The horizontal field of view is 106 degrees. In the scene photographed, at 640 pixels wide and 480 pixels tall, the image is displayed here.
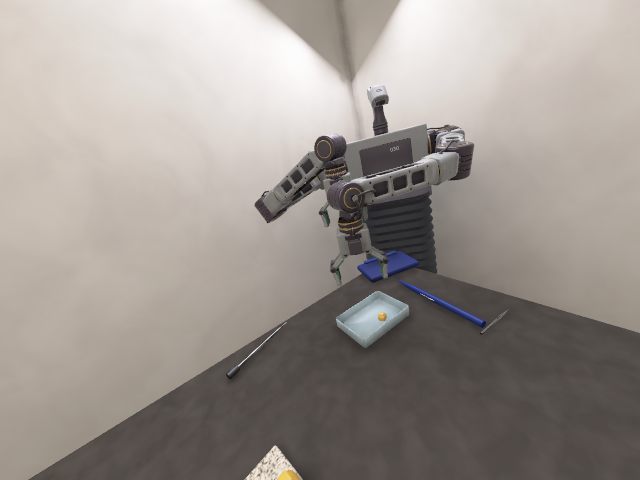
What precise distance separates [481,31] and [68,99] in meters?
1.655

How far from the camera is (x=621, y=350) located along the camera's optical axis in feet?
1.476

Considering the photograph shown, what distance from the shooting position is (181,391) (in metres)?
0.608

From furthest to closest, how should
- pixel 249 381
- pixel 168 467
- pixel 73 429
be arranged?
pixel 73 429 → pixel 249 381 → pixel 168 467

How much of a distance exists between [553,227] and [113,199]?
190.4 centimetres

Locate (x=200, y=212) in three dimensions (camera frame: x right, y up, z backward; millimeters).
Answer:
(-611, 141, -1230)

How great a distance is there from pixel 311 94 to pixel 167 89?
2.523 feet

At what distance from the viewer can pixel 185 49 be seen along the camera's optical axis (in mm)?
1090

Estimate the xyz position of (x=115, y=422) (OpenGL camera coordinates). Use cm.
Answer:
(-99.5, -88.8, -117.1)

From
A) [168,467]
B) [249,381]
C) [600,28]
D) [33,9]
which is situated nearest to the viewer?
[168,467]

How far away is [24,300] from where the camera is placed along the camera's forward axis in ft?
3.077

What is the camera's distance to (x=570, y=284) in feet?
3.514

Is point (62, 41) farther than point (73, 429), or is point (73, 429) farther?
point (73, 429)

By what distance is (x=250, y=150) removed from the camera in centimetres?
131.8

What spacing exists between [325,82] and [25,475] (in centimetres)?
240.9

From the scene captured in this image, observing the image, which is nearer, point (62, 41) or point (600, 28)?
point (600, 28)

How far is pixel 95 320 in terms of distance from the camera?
1067 mm

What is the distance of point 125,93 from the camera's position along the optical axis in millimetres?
1003

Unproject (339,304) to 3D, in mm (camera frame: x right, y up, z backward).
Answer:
(64, -210, -786)

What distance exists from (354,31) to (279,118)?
0.714m

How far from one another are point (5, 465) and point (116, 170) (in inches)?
50.63

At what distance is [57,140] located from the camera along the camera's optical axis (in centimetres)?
91.9

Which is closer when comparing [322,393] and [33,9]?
[322,393]
